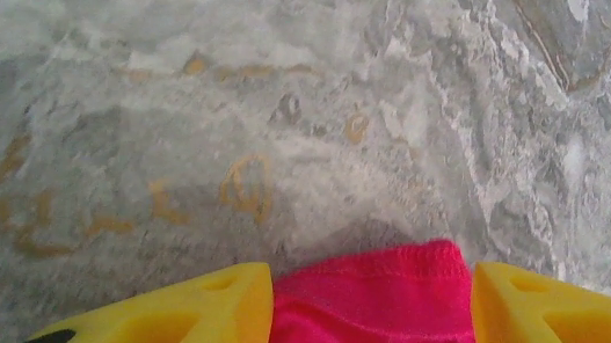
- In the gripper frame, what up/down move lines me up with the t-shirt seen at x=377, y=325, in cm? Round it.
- Go 3 cm down.
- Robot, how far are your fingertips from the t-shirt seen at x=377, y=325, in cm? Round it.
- I estimate 3 cm.
